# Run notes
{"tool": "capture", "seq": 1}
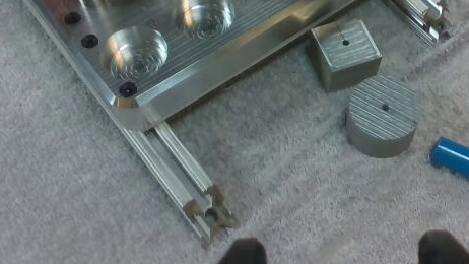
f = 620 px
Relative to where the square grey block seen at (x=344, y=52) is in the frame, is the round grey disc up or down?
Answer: down
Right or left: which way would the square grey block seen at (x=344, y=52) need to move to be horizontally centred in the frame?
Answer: left
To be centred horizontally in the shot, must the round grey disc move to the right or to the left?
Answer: left
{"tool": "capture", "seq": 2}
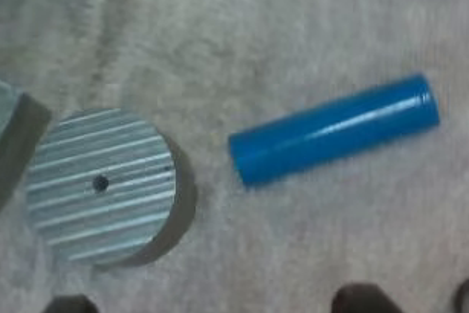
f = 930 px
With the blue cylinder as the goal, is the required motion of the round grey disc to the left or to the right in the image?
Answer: right
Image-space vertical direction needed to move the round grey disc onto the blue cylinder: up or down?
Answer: up
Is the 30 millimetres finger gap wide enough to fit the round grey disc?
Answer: no
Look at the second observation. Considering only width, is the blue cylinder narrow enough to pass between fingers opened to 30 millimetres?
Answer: yes
